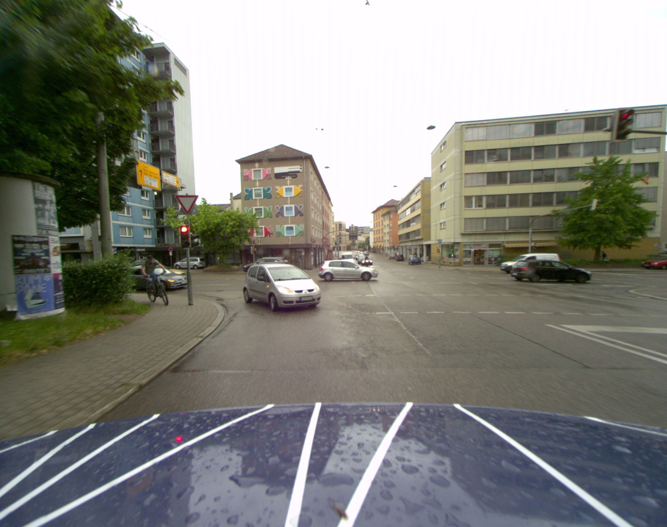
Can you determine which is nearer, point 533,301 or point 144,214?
point 533,301

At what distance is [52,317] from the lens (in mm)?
5818

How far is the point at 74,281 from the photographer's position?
752 cm

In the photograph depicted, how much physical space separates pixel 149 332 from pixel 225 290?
31.3 feet

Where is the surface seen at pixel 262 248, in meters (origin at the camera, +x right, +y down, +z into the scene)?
(-10.18, -2.13, 37.45)

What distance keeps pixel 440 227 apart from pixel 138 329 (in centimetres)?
4441

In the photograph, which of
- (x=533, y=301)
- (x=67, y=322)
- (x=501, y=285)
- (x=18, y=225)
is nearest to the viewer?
(x=18, y=225)

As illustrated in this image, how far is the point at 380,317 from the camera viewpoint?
25.9 ft

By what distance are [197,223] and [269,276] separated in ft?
72.2

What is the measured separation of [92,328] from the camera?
6108 millimetres

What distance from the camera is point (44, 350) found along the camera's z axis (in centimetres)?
433

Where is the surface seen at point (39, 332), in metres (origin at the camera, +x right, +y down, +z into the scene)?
(-5.90, 1.38, 5.05)

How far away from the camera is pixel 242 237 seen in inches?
1228

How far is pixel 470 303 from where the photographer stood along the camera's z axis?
1016 centimetres

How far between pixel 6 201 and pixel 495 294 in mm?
16063

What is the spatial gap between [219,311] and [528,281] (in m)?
18.3

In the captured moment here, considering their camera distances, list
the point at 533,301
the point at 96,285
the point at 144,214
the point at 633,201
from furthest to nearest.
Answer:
the point at 144,214 → the point at 633,201 → the point at 533,301 → the point at 96,285

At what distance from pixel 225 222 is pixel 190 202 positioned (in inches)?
836

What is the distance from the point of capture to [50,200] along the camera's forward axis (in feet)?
19.7

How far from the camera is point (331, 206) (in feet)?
257

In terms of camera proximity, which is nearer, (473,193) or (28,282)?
(28,282)

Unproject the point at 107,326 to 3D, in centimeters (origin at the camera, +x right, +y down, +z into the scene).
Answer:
(-565, 157, 639)

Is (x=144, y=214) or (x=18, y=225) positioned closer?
(x=18, y=225)
